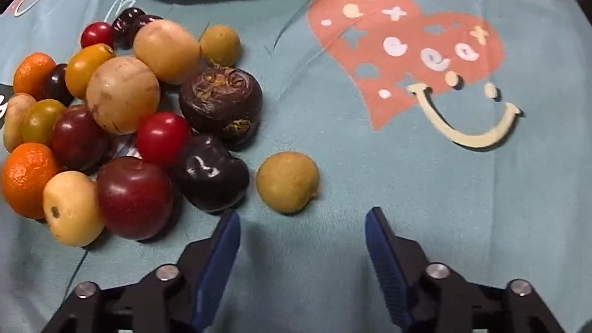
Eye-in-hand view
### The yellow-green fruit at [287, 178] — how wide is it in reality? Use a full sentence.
The width of the yellow-green fruit at [287, 178] is 2.8 centimeters.

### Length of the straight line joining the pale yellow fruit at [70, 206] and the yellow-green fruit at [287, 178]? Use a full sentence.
The 3D distance between the pale yellow fruit at [70, 206] and the yellow-green fruit at [287, 178] comes to 10.6 centimeters.

